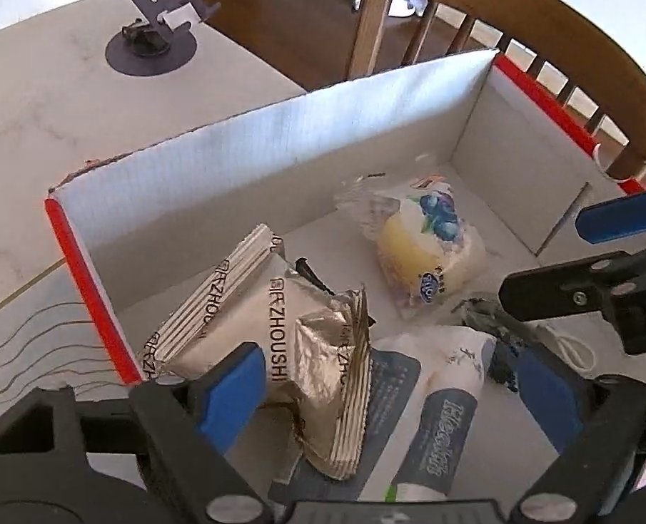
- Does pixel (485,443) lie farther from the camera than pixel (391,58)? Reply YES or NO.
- NO.
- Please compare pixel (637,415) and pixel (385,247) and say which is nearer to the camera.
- Pixel (637,415) is closest.
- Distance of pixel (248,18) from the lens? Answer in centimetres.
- Approximately 170.0 centimeters.
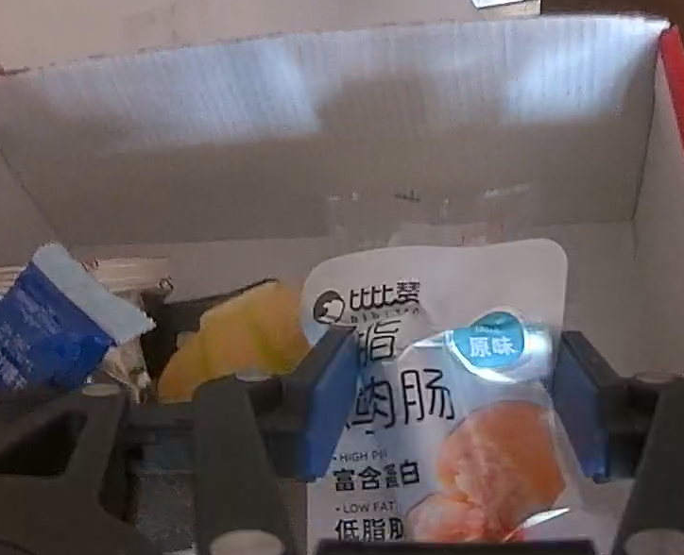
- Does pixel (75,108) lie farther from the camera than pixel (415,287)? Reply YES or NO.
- YES.
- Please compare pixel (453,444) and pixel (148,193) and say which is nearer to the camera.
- Pixel (453,444) is closest.
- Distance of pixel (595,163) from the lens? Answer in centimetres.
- Approximately 23.7 centimeters.
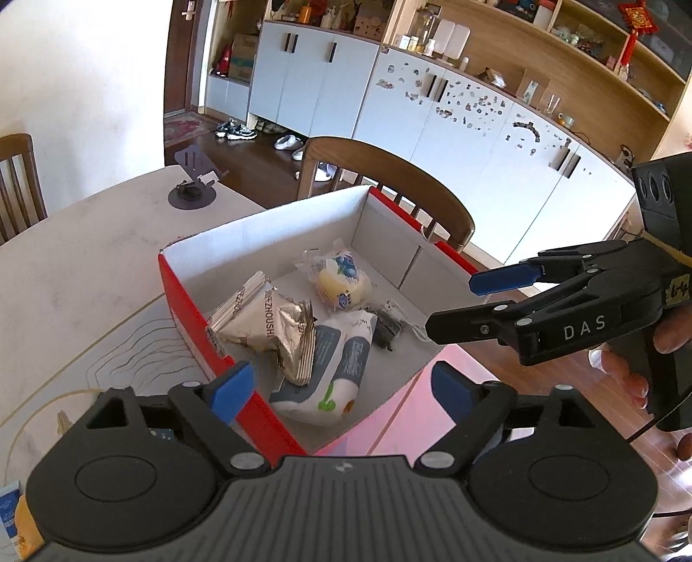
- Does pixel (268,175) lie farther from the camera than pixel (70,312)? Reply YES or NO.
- YES.
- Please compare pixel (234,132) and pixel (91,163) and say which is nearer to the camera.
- Pixel (91,163) is closest.
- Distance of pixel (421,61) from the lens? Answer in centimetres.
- Approximately 141.2 centimeters.
